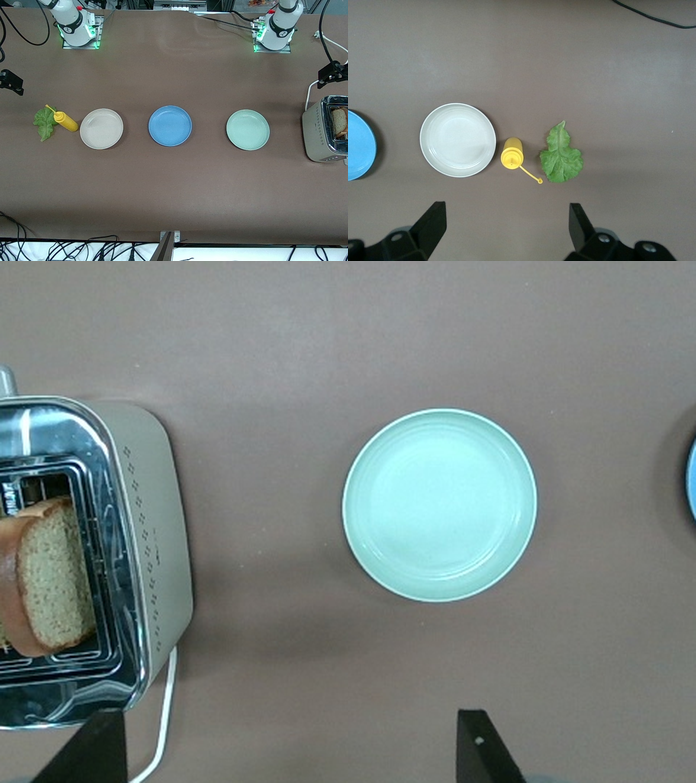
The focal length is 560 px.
the toaster near (144,531) distance from viewpoint: 44 cm
the pale green plate near (439,506) depth: 59 cm
depth of the spot at pixel (183,434): 57 cm
depth to the spot at pixel (13,435): 38 cm
